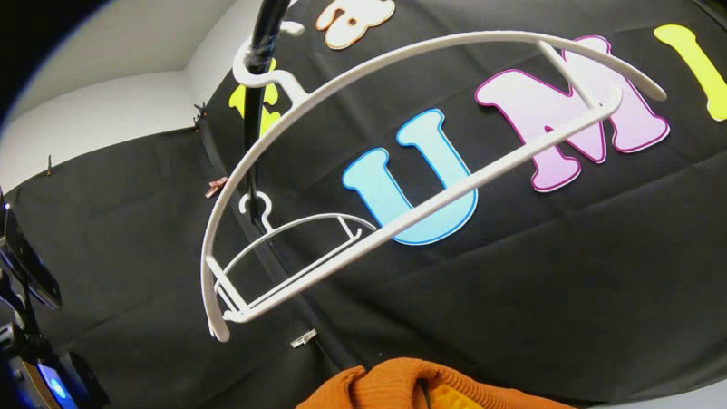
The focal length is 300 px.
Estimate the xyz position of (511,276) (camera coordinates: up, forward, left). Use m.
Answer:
(-0.176, 0.567, -0.330)

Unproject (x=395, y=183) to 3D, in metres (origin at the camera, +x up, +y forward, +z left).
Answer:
(0.058, 0.701, -0.077)

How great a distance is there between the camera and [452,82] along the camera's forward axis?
1.926 feet

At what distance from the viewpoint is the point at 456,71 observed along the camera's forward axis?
1.894ft

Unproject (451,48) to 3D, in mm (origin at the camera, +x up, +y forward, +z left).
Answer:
(431, 576, -184)

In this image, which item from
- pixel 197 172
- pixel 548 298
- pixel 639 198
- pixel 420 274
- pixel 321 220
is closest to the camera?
pixel 639 198

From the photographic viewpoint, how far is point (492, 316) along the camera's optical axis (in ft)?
1.996

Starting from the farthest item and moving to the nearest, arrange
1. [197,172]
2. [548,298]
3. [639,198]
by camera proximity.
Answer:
[197,172], [548,298], [639,198]

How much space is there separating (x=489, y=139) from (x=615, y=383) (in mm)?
857

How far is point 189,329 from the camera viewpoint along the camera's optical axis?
85.0 cm

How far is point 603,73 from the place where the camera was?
384 millimetres

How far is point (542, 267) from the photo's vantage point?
52.5cm

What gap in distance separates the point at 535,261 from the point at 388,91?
57.4 centimetres

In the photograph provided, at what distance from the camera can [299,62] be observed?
0.811 metres

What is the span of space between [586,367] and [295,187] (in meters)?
1.045

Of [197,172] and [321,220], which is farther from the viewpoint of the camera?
[197,172]

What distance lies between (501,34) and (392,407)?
0.694 ft

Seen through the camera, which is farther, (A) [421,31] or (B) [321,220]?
(B) [321,220]

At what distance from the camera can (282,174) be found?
2.956 ft

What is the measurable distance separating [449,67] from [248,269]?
93.0cm

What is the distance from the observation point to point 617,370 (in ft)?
1.395

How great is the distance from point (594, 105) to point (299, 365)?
1.087 metres
